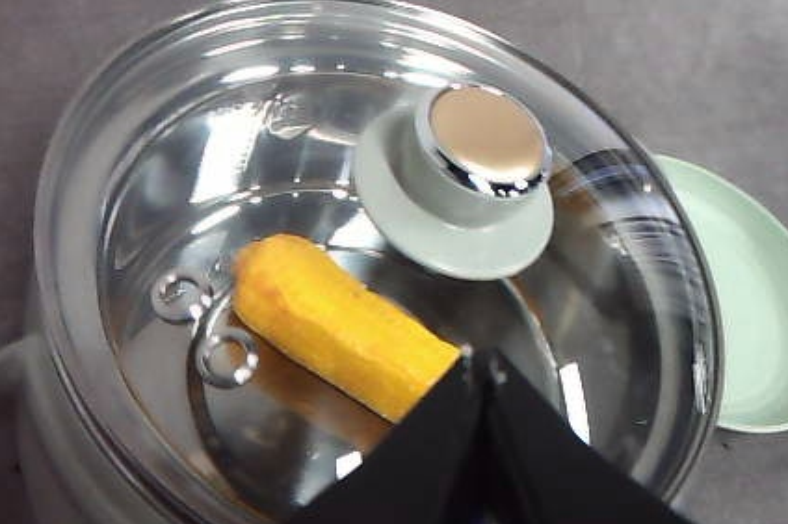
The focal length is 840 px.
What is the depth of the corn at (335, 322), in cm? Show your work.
Physical size ≈ 4.0 cm
Edges: (303, 367), (363, 284)
Size in pixels = √((363 - 303)² + (367 - 284)²) = 102 px
Depth = focal length × physical size / size in pixels = 840 × 4.0 / 102 = 32.9 cm
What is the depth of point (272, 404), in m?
0.351
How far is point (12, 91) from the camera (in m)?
0.445
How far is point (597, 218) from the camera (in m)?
0.373
